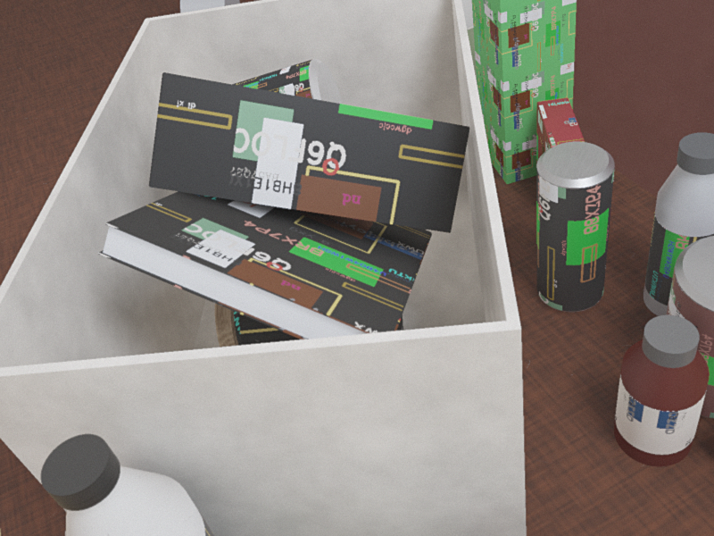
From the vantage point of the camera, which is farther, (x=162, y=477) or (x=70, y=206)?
(x=70, y=206)

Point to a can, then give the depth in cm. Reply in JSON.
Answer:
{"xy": [573, 224], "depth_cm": 52.1}

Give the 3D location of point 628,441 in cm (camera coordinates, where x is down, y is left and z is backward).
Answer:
(11.5, -17.9, -47.9)

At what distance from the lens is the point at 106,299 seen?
18.97 inches

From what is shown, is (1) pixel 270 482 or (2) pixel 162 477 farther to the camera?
(1) pixel 270 482

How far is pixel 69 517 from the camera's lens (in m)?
0.32

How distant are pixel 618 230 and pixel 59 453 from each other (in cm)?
50.4

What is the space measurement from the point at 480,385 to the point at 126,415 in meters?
0.17

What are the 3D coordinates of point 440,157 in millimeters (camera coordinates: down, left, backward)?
(-72, -55, -475)

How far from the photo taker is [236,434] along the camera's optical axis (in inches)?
14.15

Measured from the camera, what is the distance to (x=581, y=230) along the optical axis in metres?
0.52

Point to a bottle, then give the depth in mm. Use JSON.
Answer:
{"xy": [680, 215], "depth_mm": 499}

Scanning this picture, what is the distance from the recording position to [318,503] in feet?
1.32

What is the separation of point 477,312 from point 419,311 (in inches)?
1.88

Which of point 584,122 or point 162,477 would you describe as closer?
point 162,477

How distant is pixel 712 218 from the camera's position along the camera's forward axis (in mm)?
493

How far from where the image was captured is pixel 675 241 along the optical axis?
51.4cm

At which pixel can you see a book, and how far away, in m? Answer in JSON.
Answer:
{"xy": [275, 262], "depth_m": 0.408}

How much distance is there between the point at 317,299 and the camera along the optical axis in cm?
38.1

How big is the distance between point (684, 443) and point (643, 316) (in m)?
0.13
